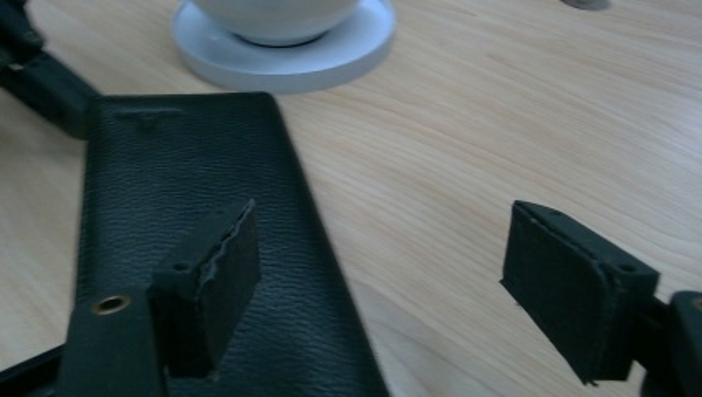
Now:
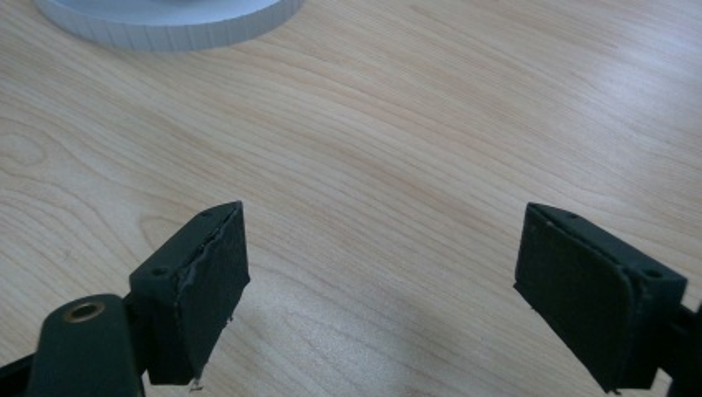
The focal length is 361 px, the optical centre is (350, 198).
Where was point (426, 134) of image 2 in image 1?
[499, 172]
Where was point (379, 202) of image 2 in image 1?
[455, 231]
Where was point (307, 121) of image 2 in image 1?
[390, 156]
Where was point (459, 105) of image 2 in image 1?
[532, 146]
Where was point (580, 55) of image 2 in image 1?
[662, 99]
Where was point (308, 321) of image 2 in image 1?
[389, 330]
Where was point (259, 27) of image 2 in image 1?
[351, 74]
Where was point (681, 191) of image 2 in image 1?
out of view
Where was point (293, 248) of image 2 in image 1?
[377, 266]
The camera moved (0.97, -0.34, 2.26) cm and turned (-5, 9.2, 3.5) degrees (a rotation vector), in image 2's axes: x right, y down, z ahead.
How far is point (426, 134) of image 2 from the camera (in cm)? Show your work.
Same point in image 1: (499, 172)
Lens distortion: small
Corrected for the turn = (499, 172) rotated by (5, -9.2, -3.5) degrees = (433, 135)
Disparity in x = 433 - 426 = 7 px, too small to triangulate
Depth by eye ≈ 18.4 cm
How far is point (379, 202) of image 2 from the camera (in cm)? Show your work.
Same point in image 1: (455, 231)
Lens distortion: small
Corrected for the turn = (455, 231) rotated by (5, -9.2, -3.5) degrees = (395, 194)
Disparity in x = 395 - 379 = 16 px
Pixels from centre = 395 - 350 = 45 px
Depth = (focal length × move right - pixels from centre × move ahead) / disparity = (361 × 0.97 - 45 × 2.26) / 16 = (350.17 - 101.7) / 16 = 248.47 / 16 = 15.5 cm
